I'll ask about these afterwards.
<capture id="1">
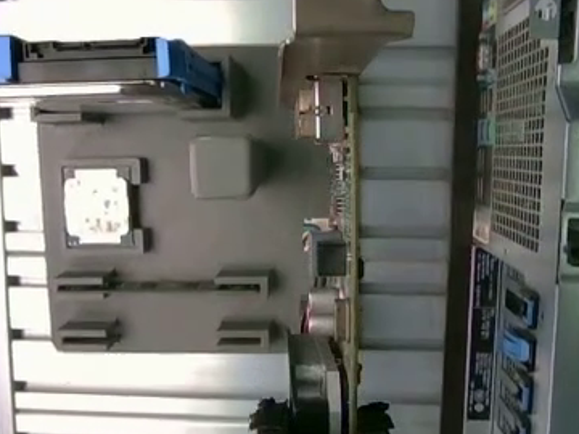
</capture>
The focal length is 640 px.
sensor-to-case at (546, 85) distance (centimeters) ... 27.9
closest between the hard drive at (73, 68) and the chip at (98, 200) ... hard drive
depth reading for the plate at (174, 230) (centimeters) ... 43.8
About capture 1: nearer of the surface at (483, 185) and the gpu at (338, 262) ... gpu at (338, 262)
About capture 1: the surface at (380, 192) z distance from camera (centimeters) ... 43.1
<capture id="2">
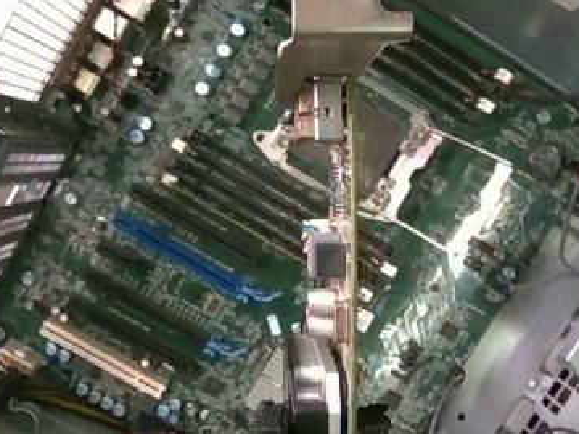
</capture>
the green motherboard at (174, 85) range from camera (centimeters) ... 39.3
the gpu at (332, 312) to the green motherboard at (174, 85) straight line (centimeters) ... 27.2
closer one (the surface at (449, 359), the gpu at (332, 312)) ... gpu at (332, 312)
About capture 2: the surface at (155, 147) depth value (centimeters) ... 39.6
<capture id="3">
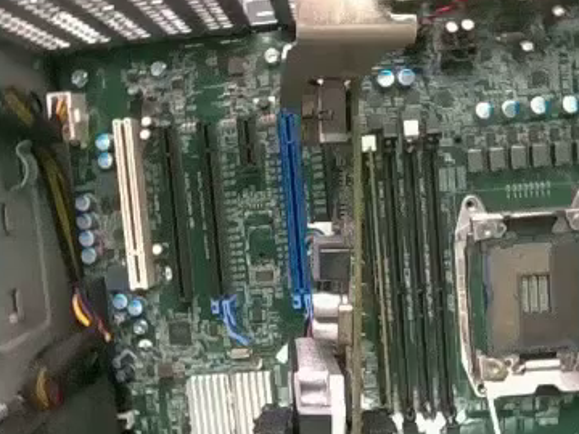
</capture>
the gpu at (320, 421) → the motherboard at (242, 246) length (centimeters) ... 19.9
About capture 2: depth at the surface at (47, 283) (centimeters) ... 40.2
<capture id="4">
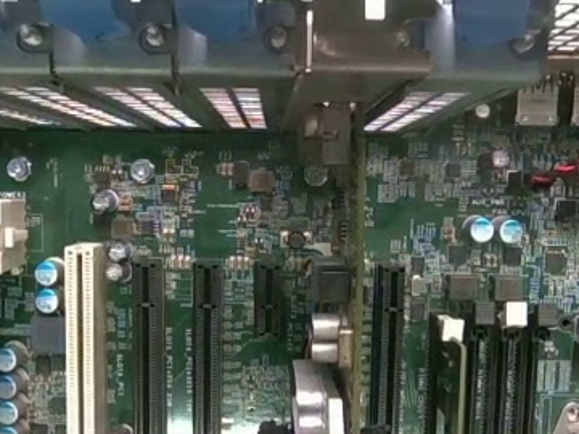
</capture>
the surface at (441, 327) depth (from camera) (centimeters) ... 20.5
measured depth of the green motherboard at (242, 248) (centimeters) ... 21.7
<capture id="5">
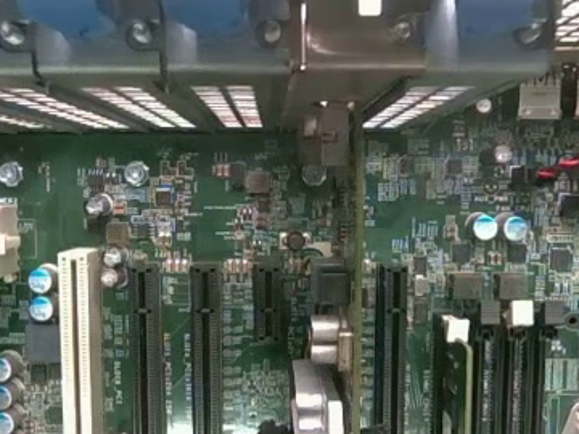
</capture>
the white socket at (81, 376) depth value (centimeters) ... 20.1
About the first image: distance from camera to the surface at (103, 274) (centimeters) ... 43.1
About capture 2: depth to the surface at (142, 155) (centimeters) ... 39.6
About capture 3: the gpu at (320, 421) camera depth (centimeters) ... 13.3
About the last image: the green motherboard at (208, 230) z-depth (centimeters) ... 21.1
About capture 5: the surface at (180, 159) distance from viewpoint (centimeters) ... 21.1
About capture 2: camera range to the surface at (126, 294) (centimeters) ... 40.0
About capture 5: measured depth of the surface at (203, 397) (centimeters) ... 21.3
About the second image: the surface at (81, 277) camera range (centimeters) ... 39.9
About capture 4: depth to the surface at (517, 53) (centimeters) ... 10.7
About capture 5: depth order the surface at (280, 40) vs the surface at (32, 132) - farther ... surface at (32, 132)
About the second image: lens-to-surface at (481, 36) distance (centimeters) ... 38.8
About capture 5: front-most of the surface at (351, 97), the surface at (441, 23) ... surface at (441, 23)
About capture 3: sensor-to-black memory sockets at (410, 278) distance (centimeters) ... 32.0
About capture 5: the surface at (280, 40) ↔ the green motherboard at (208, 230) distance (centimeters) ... 11.7
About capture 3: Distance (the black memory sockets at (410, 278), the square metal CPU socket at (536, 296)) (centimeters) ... 6.3
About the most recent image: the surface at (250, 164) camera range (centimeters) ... 21.1
